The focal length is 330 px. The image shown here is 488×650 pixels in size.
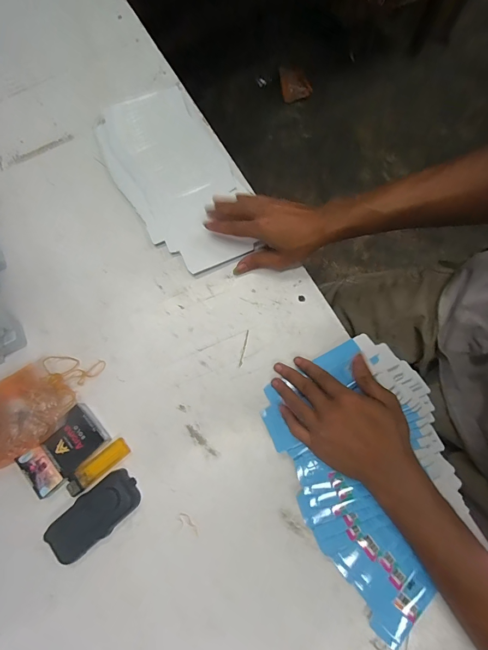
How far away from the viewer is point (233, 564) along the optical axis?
368mm

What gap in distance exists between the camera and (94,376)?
0.434 meters

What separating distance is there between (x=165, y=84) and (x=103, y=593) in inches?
29.15

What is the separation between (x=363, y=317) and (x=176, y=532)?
0.374 m

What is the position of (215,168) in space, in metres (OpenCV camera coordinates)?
(-0.044, -0.239, 0.500)

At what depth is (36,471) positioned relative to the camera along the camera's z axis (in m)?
0.389

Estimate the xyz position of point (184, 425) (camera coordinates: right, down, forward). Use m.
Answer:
(-0.074, 0.126, 0.412)

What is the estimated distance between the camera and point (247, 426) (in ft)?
1.344

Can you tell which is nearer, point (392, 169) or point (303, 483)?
point (303, 483)

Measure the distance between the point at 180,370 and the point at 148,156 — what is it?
13.26 inches

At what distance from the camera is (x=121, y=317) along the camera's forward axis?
45.6 cm

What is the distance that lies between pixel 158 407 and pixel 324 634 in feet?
0.996

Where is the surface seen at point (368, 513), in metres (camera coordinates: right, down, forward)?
(0.134, 0.203, 0.353)

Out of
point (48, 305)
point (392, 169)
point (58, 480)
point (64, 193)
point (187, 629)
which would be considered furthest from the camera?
point (392, 169)

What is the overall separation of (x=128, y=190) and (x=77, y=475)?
40.2cm

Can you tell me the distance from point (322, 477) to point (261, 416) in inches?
3.79

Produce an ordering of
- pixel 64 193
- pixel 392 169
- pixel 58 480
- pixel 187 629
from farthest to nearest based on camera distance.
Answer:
1. pixel 392 169
2. pixel 64 193
3. pixel 58 480
4. pixel 187 629

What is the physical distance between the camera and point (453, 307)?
1.411 ft

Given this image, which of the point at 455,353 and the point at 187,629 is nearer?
the point at 187,629

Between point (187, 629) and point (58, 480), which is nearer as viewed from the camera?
point (187, 629)

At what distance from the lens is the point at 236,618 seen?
0.355 m

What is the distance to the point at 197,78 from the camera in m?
1.236

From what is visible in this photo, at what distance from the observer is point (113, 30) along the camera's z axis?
60.4 cm
